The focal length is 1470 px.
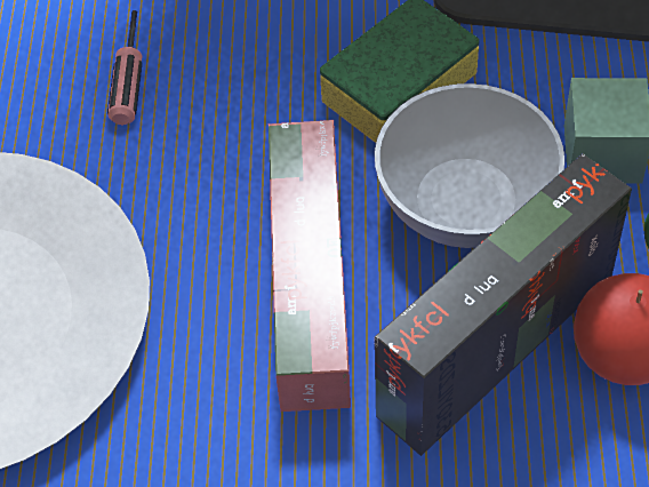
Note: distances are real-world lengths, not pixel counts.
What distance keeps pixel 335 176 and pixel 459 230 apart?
8.5cm

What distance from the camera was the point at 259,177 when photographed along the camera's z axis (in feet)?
3.11

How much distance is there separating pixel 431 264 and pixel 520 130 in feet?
0.34

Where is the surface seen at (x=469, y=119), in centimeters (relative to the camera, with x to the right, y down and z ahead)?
(9.2, -7.9, 93.8)

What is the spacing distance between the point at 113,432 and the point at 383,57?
0.30 metres

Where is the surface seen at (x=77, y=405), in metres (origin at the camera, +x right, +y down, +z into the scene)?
(-0.142, 0.093, 0.841)

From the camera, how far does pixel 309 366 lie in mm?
817

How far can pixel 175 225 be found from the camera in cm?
93.0

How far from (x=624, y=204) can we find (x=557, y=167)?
0.08 meters

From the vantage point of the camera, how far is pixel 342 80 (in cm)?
94.7

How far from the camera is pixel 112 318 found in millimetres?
877

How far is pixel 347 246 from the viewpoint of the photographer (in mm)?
916

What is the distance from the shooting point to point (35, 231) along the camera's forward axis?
3.031 ft

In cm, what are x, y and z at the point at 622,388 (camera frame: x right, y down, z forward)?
(17.3, 8.4, 85.2)

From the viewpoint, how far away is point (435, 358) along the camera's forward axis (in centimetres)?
76.2

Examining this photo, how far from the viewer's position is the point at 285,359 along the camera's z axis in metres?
0.82
